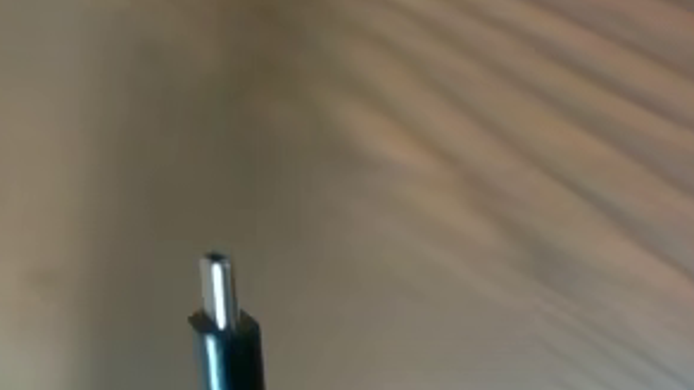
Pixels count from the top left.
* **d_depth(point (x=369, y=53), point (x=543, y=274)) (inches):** 2
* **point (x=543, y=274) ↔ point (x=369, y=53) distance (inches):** 4
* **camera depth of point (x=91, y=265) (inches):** 15
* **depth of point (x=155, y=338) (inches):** 13
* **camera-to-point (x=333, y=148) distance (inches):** 10
